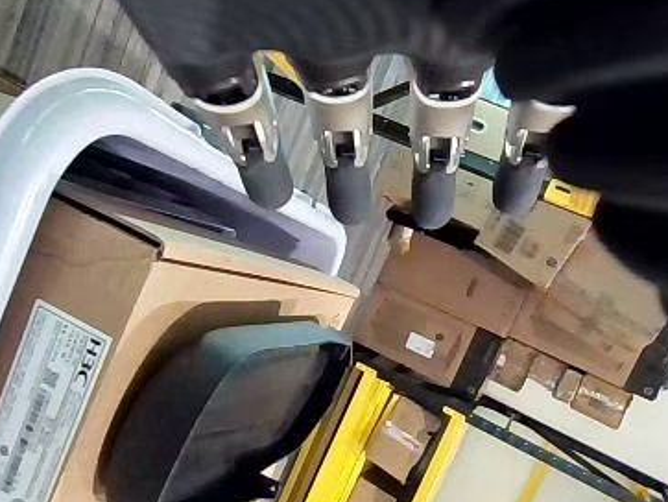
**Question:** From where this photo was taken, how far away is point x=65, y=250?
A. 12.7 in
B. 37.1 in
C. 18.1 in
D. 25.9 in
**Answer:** A

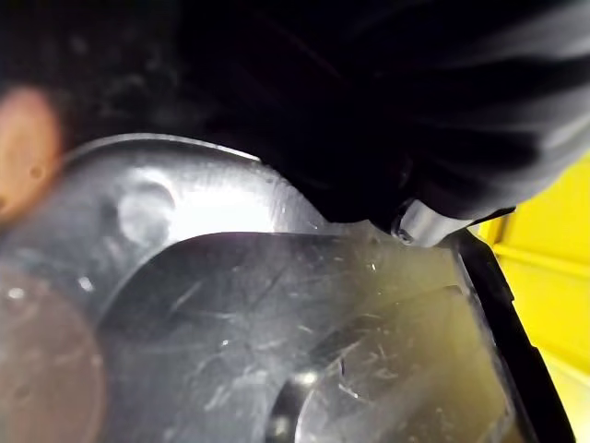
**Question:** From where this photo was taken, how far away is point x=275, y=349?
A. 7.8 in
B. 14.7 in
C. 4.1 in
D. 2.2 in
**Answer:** C

